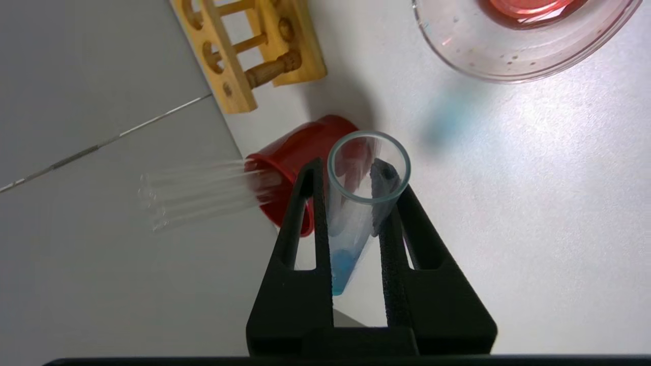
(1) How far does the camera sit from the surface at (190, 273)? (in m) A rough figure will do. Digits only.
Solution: 0.45
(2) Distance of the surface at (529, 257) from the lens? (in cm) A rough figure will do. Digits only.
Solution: 25
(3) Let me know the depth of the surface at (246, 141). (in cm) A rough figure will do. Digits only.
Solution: 45
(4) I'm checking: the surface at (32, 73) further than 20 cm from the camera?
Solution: yes
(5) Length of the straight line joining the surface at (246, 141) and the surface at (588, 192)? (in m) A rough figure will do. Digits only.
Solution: 0.37
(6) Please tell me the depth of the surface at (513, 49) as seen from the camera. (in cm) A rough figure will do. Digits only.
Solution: 17
